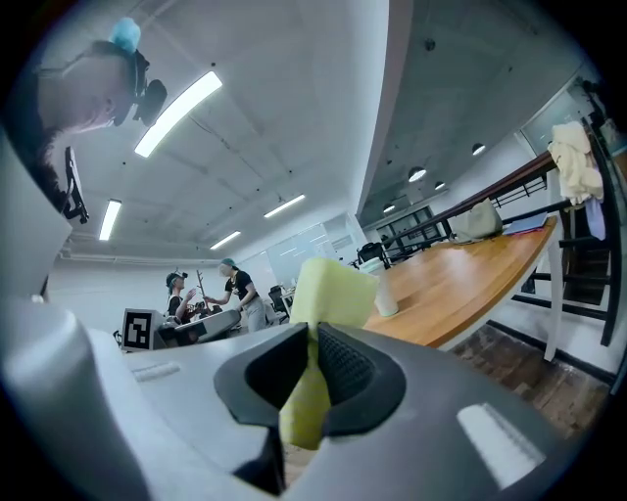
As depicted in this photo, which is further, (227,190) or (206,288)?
(206,288)

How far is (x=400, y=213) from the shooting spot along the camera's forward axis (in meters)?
5.613

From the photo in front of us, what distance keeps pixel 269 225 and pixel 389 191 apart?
5.118 metres

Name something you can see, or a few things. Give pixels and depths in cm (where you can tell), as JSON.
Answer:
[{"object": "cloth", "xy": [330, 294]}, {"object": "container", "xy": [385, 296], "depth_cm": 45.3}]

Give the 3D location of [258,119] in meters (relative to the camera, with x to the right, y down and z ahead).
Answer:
(-0.996, -2.319, 2.070)

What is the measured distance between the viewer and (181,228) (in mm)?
3757

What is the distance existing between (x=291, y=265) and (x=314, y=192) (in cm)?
253.0

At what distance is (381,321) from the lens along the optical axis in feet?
1.414

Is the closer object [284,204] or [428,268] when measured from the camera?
[428,268]

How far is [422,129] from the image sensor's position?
286.0 centimetres

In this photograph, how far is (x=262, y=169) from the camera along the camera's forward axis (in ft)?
10.810

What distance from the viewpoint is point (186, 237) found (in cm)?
411.0

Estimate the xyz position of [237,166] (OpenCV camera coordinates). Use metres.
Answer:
(-1.721, -1.859, 2.891)

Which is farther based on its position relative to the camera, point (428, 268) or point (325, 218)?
point (325, 218)

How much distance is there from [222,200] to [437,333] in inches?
184.01

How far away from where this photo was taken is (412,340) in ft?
0.885

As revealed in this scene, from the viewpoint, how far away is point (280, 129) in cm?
244.9

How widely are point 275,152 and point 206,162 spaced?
4.985ft
